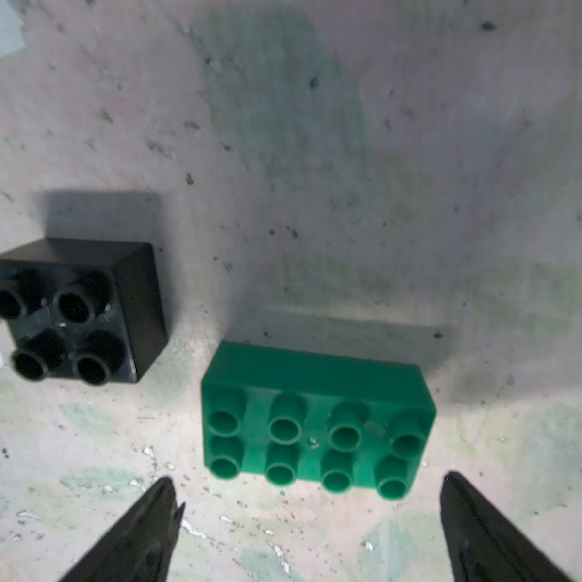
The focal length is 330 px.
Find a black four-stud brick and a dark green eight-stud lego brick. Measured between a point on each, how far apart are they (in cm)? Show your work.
Black four-stud brick: pixel (72, 310), depth ≈ 8.0 cm
Dark green eight-stud lego brick: pixel (315, 423), depth ≈ 9.2 cm
Offset across the image ≈ 6.7 cm
Depth offset = 9.2 − 8.0 = 1.2 cm
Total distance = √(offset across the image² + depth offset²) = √(6.7² + 1.2²) = 6.8 cm
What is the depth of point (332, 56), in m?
0.075
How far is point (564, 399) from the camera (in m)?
0.106
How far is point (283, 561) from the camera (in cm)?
15.0
